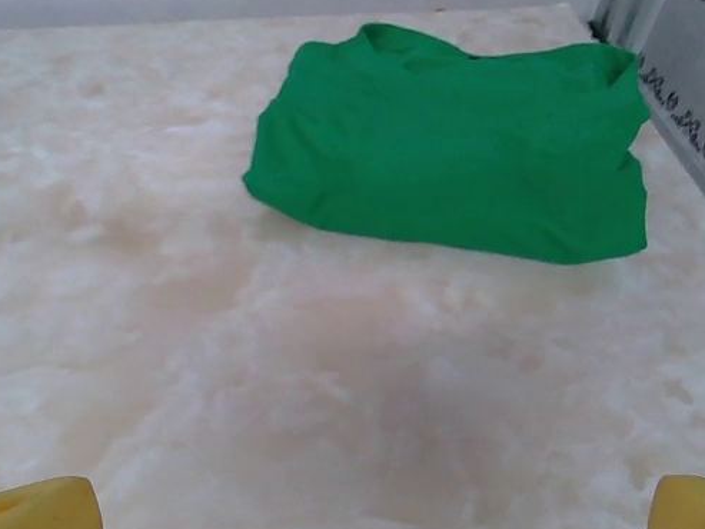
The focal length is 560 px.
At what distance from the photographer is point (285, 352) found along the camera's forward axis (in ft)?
0.853

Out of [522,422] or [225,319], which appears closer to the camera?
[522,422]

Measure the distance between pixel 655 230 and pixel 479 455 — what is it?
176mm

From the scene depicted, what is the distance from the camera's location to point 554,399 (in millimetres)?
246

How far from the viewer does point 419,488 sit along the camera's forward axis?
221 mm

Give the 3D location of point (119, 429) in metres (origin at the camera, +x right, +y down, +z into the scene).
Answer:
(-0.098, 0.069, 0.235)

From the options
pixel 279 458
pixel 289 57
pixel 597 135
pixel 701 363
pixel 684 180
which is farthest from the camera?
pixel 289 57

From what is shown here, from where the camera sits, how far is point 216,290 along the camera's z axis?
281 millimetres

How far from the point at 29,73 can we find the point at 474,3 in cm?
34.2

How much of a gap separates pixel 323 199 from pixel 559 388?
14.6 cm

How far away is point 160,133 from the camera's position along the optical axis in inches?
14.04

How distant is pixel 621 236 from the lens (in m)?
0.266

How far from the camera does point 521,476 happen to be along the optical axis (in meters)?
0.224

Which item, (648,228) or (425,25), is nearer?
(648,228)

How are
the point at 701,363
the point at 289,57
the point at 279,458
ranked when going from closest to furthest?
the point at 279,458, the point at 701,363, the point at 289,57

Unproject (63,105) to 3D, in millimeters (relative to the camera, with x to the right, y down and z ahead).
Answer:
(-186, -102, 373)

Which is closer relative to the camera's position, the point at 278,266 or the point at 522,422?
the point at 522,422

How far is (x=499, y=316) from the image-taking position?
275 mm

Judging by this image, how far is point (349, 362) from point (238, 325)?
0.057 m

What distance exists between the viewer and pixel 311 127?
0.994ft

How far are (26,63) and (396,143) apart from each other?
279 mm

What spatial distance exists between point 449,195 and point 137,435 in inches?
7.07

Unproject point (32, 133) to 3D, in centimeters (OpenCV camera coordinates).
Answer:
(-19.6, -8.0, 35.4)
